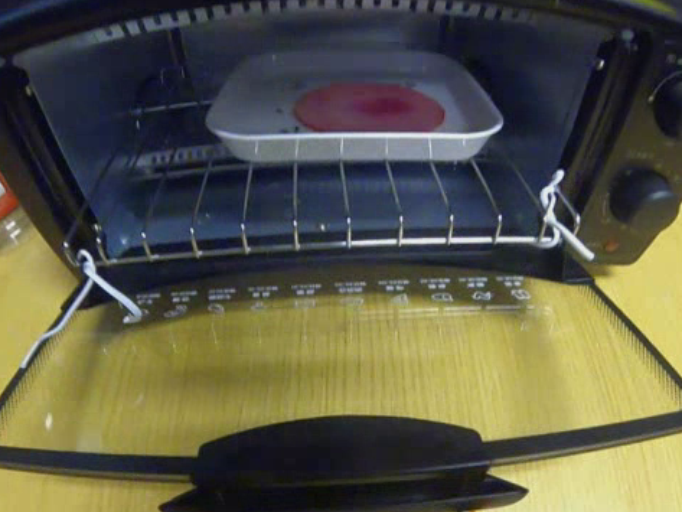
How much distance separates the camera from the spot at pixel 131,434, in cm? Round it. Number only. 19
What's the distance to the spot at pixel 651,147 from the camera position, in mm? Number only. 183
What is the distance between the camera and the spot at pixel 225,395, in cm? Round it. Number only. 21
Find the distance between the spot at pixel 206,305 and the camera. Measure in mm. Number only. 257
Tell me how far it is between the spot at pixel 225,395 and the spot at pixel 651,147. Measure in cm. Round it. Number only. 25
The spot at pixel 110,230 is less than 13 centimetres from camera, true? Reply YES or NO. NO
